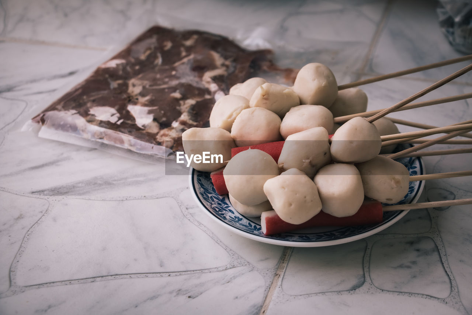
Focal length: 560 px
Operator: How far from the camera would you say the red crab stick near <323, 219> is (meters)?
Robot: About 0.390 meters.
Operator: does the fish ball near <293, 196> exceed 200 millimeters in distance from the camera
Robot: Yes.
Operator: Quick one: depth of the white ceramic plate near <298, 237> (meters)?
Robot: About 0.384 meters.
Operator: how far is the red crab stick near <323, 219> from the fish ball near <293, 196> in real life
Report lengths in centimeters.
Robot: About 4.1 centimeters.
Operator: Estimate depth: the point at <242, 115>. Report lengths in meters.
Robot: About 0.422 meters.
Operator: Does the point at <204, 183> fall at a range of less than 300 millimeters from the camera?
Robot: No.
